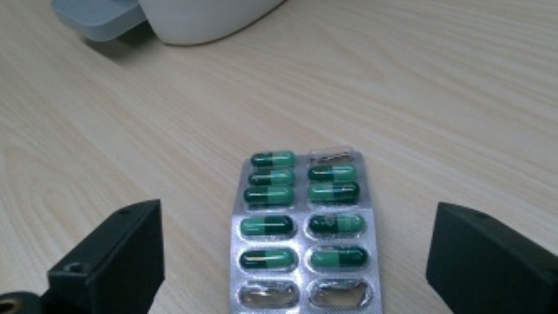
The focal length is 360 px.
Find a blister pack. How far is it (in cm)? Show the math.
Location: (303, 274)
Edge pixels: (231, 238), (375, 238)
Span in the image = 375 − 231 = 144 px
True span ≈ 5.6 cm
Depth = focal length × true span ÷ span in the image = 360 × 5.6 ÷ 144 = 14.0 cm
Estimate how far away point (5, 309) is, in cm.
6.3
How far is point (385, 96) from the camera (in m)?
0.190
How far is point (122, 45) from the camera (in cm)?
25.5
